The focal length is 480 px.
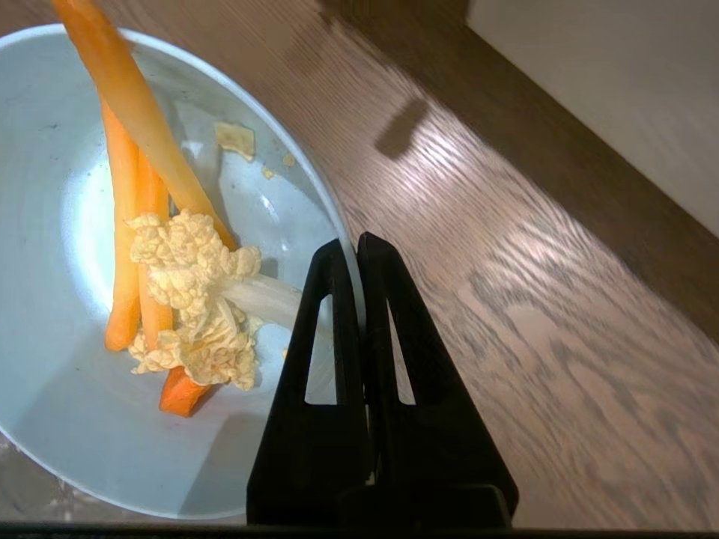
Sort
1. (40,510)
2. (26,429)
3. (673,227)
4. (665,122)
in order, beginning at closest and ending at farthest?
(26,429)
(665,122)
(673,227)
(40,510)

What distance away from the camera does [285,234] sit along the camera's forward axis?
14.7 centimetres

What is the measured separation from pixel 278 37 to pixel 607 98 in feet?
1.28

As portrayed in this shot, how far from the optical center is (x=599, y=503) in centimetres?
58.0

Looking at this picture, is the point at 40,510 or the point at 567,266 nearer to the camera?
the point at 567,266

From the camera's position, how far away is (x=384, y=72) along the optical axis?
1.903 ft

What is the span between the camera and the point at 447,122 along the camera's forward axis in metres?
0.58

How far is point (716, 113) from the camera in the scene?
1.011 ft

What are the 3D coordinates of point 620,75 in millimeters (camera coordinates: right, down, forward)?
(180, -135, 350)

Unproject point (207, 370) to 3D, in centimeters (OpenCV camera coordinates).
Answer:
(-4.6, 3.1, 14.3)

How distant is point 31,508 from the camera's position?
66.8 cm

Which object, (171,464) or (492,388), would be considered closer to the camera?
(171,464)

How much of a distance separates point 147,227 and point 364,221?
47.0 centimetres

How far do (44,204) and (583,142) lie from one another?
1.835 ft

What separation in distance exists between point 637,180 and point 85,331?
57.9 centimetres

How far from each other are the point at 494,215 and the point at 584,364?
0.655 feet

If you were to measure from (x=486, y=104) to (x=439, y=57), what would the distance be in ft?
0.26

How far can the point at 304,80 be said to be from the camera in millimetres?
591

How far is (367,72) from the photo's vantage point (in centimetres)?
58.1

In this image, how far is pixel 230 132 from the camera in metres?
0.14

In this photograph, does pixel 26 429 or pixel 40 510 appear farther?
pixel 40 510

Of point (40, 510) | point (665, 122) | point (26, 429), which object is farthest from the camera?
point (40, 510)

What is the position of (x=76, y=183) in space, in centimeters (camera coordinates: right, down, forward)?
(-9.1, -2.8, 14.7)
